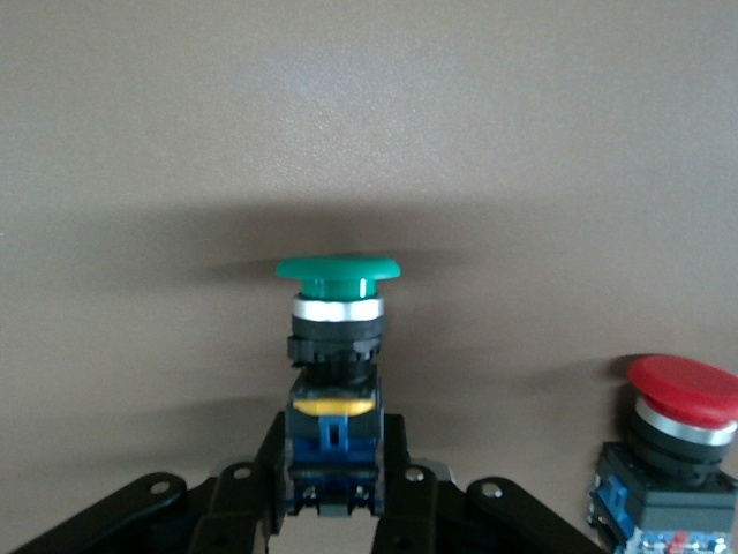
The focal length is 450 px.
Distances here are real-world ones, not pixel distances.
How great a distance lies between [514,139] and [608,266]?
5.7 centimetres

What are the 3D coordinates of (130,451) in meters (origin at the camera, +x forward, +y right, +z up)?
(0.171, -0.093, -0.067)

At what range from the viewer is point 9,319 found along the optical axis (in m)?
0.16

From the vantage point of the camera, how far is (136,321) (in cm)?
16.1

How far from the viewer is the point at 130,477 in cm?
17.4

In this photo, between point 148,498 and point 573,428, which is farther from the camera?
point 573,428

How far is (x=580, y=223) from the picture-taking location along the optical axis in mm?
157

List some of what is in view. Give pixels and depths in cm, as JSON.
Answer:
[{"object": "green-capped button", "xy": [337, 294], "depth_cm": 12.5}, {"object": "red-capped button", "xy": [682, 439], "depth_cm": 14.8}]

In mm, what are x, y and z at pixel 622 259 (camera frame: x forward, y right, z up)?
(160, 90, 7)

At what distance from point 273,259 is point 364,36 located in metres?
0.08

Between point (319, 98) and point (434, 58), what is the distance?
39 millimetres

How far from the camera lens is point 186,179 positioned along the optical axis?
0.494ft

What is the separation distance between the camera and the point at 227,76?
144mm

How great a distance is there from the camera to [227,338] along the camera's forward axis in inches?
6.41

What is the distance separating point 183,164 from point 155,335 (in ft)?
0.20

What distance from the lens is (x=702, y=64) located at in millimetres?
147

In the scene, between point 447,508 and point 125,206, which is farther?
point 125,206

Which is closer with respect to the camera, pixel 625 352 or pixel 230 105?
pixel 230 105
